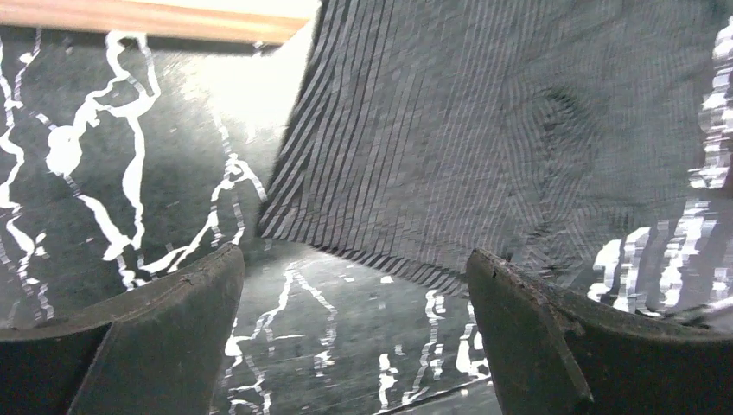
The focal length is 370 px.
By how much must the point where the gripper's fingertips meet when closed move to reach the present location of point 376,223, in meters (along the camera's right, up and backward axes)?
(0.013, 0.010, -0.079)

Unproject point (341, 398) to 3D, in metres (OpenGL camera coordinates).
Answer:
(-0.012, -0.121, -0.241)

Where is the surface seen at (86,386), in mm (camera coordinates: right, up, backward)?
(-47, -30, -64)

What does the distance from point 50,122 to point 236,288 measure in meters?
0.110

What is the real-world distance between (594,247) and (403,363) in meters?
0.193

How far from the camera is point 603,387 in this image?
0.217 ft

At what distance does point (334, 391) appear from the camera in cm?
23.8

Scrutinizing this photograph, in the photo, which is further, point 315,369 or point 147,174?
point 315,369

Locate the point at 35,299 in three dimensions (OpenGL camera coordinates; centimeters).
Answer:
(-14.7, -4.0, -16.7)

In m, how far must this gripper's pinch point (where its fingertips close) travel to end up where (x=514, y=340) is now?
0.067

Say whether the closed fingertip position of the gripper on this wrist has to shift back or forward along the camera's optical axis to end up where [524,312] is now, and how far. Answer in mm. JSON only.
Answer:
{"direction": "back", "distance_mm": 52}

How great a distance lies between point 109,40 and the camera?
0.526 ft

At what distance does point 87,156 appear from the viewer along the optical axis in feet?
0.541

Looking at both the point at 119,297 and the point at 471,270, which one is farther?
the point at 471,270

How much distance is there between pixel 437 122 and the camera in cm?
23.2

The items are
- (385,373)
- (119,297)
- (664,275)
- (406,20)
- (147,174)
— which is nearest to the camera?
(119,297)

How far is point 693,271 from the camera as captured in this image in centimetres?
38.5

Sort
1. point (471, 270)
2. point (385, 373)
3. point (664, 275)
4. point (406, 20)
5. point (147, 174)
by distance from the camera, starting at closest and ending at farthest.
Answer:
point (471, 270), point (147, 174), point (406, 20), point (385, 373), point (664, 275)

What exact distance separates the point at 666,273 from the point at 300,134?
0.387 meters

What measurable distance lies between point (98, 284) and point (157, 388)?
0.119 m

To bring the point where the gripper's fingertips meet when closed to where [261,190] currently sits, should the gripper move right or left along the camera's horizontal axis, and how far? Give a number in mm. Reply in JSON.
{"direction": "left", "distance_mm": 50}

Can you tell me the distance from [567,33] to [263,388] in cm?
30.9

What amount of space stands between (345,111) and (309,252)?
8.2 centimetres

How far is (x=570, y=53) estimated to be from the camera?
10.40 inches

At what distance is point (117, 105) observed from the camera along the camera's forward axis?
6.54 inches

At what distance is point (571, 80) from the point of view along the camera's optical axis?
270 mm

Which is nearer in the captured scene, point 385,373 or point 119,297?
point 119,297
